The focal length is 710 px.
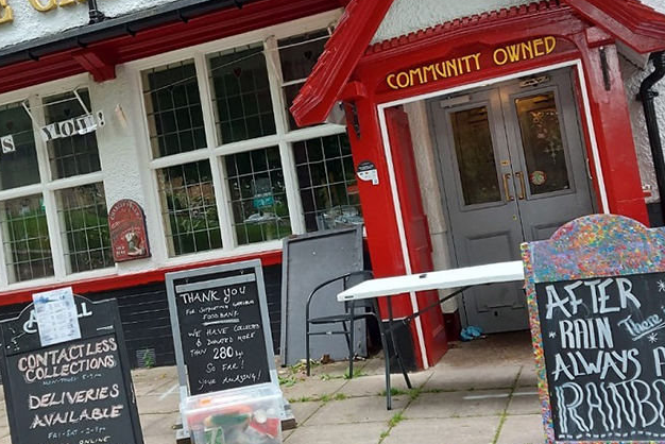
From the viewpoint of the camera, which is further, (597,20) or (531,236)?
(531,236)

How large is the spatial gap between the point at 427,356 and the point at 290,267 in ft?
5.93

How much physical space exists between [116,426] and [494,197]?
14.4 feet

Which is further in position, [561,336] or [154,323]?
[154,323]

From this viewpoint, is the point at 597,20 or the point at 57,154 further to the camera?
the point at 57,154

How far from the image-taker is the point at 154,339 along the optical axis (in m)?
8.09

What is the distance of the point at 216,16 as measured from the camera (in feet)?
24.4

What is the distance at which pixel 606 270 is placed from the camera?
3715 millimetres

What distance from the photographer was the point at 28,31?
8.21 metres

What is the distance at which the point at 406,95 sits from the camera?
5902 mm

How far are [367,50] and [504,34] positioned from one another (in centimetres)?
109

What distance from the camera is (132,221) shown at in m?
7.97

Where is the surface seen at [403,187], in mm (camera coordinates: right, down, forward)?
(611, -299, 6198)

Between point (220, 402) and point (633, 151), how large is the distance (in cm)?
348

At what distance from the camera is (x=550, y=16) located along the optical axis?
212 inches

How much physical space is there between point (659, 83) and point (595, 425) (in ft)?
11.7

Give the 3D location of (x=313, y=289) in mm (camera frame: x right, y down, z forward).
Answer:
(-183, 659, 6996)

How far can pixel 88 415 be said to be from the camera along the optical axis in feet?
14.2

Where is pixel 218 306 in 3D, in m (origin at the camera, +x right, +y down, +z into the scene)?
(-0.81, 0.60, 5.04)

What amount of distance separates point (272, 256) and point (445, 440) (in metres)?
3.56

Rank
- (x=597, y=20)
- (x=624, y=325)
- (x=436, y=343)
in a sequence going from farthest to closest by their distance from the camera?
(x=436, y=343)
(x=597, y=20)
(x=624, y=325)

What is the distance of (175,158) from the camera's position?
808 centimetres

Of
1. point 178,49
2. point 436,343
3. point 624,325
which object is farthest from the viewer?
point 178,49
